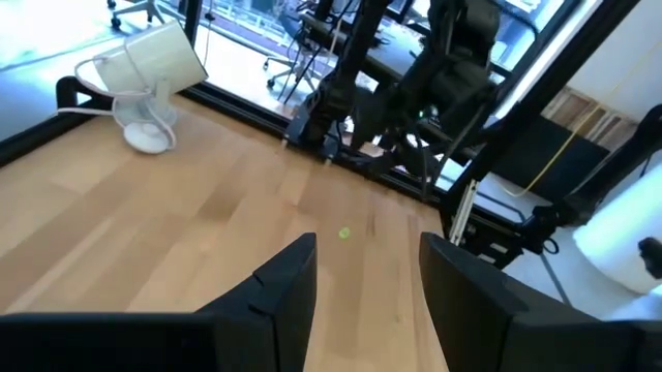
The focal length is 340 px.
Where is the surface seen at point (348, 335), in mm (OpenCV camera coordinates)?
(21, 213, 487)

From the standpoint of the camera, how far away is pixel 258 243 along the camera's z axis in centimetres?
54.1

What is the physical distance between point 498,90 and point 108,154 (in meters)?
0.59

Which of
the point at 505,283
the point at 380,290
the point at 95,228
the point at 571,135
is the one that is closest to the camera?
the point at 505,283

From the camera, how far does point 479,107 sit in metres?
0.42

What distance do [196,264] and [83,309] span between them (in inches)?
5.28

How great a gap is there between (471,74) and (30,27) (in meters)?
3.24

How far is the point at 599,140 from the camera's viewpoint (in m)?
3.18

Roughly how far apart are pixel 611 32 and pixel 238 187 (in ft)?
2.24

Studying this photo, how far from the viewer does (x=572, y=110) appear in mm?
3134

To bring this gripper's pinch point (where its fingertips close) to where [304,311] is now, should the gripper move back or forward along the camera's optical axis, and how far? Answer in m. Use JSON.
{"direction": "back", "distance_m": 0.026}

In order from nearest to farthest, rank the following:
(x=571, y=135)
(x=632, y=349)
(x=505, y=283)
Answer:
(x=632, y=349)
(x=505, y=283)
(x=571, y=135)

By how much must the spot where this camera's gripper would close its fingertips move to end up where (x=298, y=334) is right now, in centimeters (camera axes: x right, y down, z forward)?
(-1.8, 1.5, -3.2)

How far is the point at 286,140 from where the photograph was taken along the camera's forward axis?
0.79 metres

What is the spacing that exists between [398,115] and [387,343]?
34.5 cm

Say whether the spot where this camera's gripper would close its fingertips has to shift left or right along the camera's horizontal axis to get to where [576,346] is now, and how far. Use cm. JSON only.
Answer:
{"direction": "right", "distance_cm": 2.3}

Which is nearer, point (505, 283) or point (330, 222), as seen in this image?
point (505, 283)

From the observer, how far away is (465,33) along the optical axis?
1.377 feet

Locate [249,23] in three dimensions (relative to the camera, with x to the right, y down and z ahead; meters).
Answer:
(-0.780, -1.548, 3.090)

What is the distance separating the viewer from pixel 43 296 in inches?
14.38

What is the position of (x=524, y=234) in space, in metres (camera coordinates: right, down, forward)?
(0.495, 0.115, 0.862)

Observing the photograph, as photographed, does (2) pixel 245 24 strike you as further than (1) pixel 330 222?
Yes

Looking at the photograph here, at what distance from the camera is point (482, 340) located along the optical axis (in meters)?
0.07

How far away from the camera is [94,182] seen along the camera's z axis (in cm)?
49.5

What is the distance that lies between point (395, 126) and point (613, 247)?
338.3 centimetres

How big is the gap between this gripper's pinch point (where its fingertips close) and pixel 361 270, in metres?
0.50
